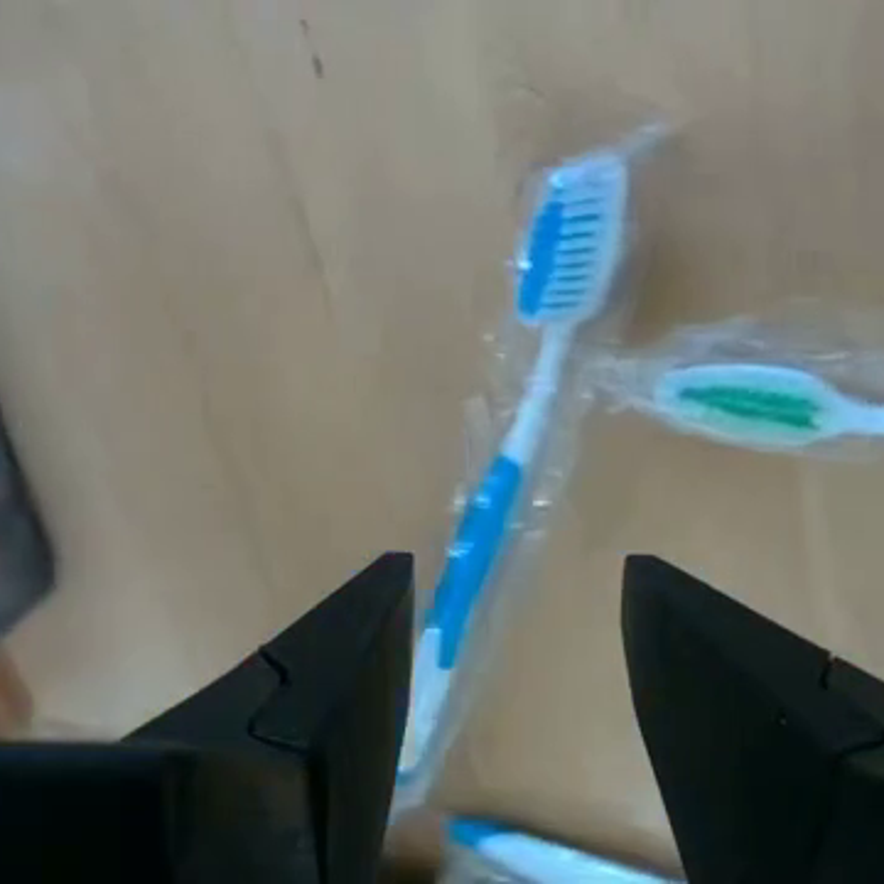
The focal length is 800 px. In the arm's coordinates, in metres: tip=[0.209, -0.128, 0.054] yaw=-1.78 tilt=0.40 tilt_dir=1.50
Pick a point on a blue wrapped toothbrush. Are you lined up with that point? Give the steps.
Blue wrapped toothbrush: pixel (507, 467)
Spot straight below the gripper: (612, 429)
Offset right in the image ≈ -0.022 m
Offset up in the image ≈ -0.012 m
Image right, in the arm's axes = (cos(yaw), sin(yaw)) = (cos(-1.78), sin(-1.78)) = (-0.208, -0.978)
Image up, in the arm's axes = (-sin(yaw), cos(yaw)) = (0.978, -0.208)
Move = offset right × image right + offset up × image up = -0.022 × (-0.208, -0.978) + (-0.012) × (0.978, -0.208) = (-0.007, 0.024) m
Goal = tip + move = (0.209, -0.128) + (-0.007, 0.024) = (0.202, -0.104) m
Length of the move = √((-0.007)² + 0.024²) = 0.025 m
Lined up (within 0.02 m)? 0.025 ≥ 0.02, so no
